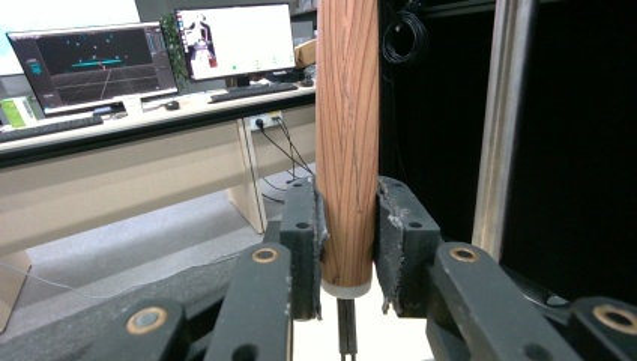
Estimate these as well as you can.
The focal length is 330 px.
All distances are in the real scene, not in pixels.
Tell me how far it is between pixel [325, 191] and pixel [56, 324]. Tell me briefly.
Answer:
Around 1.960 meters, point to point.
Say whether pixel [376, 339] is located less than 0.64 meters from the camera that shot this. Reply YES or NO.
Answer:
YES
Depth estimate for pixel [56, 324], please. Tell me briefly.
Answer:
Estimated at 1.491 meters.
Find the depth of pixel [555, 104]. Tell me briefly.
Answer:
Roughly 1.020 meters from the viewpoint.
Which one's further back, pixel [558, 170] or pixel [132, 254]? Answer in a sentence.
Answer:
The farther one is pixel [132, 254].
